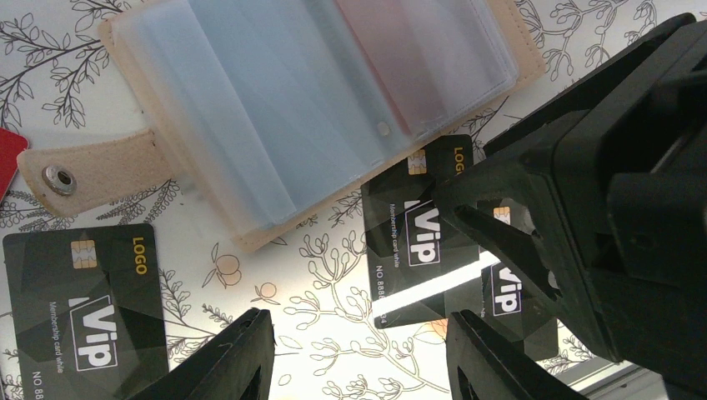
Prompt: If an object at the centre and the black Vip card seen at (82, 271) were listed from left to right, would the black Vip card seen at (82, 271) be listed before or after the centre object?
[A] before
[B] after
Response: A

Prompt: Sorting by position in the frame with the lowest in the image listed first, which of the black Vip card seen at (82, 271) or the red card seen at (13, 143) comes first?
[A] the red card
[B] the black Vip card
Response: B

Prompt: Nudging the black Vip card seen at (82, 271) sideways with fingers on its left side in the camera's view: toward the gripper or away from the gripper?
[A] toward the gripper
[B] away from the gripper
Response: A

